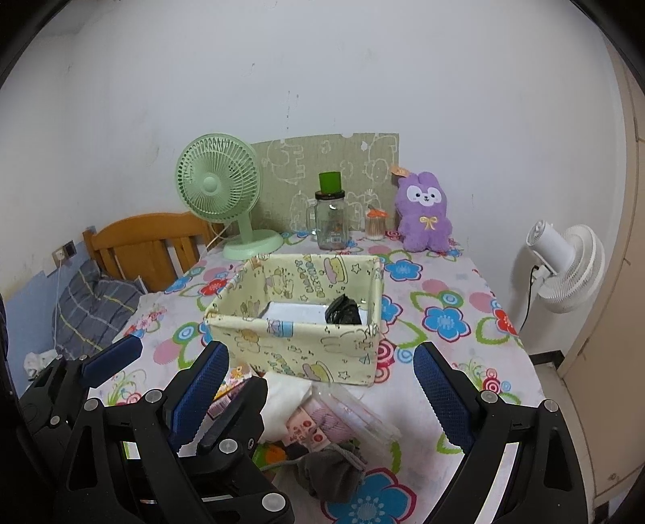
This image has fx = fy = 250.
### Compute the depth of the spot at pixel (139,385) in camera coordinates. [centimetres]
27.6 centimetres.

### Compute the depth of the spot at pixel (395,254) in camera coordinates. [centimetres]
56.0 centimetres.

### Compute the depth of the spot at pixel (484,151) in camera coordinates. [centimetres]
52.9 centimetres.

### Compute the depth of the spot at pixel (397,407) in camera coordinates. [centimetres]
24.2 centimetres.

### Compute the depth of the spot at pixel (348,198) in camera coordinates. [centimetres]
68.4 centimetres.

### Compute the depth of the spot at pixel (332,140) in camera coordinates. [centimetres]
60.5 centimetres.

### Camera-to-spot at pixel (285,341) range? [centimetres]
25.3 centimetres.

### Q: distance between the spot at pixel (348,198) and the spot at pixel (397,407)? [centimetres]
57.6 centimetres.

